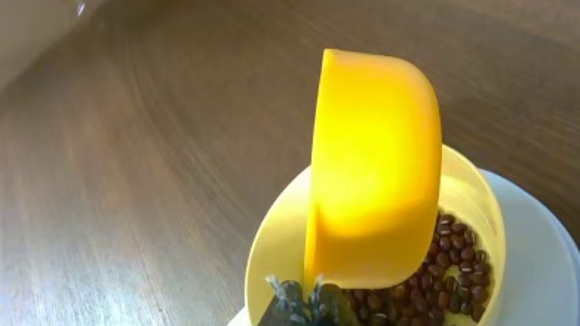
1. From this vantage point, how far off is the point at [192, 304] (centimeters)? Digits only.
36
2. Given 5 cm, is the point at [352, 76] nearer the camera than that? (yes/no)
no
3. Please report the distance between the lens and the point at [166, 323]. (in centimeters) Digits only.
36
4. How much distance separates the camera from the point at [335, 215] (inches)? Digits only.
4
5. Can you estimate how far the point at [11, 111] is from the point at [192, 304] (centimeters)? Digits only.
58
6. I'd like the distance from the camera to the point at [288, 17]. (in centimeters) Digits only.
52
